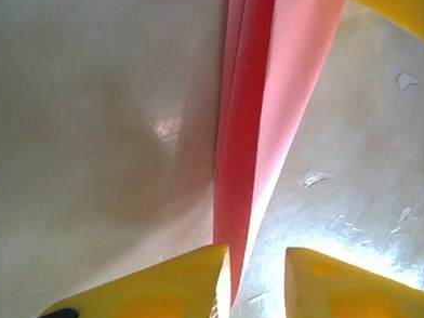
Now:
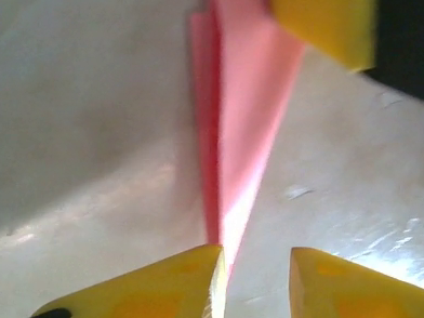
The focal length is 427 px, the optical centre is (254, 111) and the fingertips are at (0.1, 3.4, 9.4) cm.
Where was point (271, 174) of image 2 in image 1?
[291, 160]
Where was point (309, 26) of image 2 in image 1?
out of view
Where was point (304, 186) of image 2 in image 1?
[319, 173]
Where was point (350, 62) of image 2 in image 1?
out of view
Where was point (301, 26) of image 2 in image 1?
out of view
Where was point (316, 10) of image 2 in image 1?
out of view
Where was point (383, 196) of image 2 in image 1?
[385, 184]
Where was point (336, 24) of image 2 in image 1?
out of view
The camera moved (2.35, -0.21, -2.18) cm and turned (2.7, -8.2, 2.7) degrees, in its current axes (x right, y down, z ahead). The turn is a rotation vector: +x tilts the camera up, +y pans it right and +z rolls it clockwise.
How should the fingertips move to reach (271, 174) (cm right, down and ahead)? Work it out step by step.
In image 1: (291, 160)
Lens distortion: small
Without the rotation = (291, 160) rotated by (-2.7, 8.2, -2.7) degrees = (357, 179)
Shift in x = 357 - 271 = 86 px
Pixels from centre = 357 - 254 = 103 px
Depth = (focal length * move right - pixels from centre * move ahead) / shift = (427 * 2.35 - 103 * (-2.18)) / 86 = (1003.45 - (-224.54)) / 86 = 1227.99 / 86 = 14.3 cm
Right of the camera = (x - centre x) * depth / focal length = (271 - 254) * 14.3 / 427 = 0.6 cm
Down from the camera = (y - centre y) * depth / focal length = (174 - 111) * 14.3 / 427 = 2.1 cm
Offset = (right, down, depth) - fingertips = (0.6, 2.1, 14.3) - (0.1, 3.4, 9.4) = (0.5, -1.3, 4.9) cm
Between the fingers? no
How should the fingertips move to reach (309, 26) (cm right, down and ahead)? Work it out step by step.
In image 1: out of view, so can't triangulate
Depth ~ 10.9 cm
Right of the camera = (x - centre x) * depth / focal length = (309 - 254) * 10.9 / 427 = 1.4 cm
Down from the camera = (y - centre y) * depth / focal length = (26 - 111) * 10.9 / 427 = -2.2 cm
Offset = (right, down, depth) - fingertips = (1.4, -2.2, 10.9) - (0.1, 3.4, 9.4) = (1.3, -5.6, 1.5) cm
Between the fingers? no
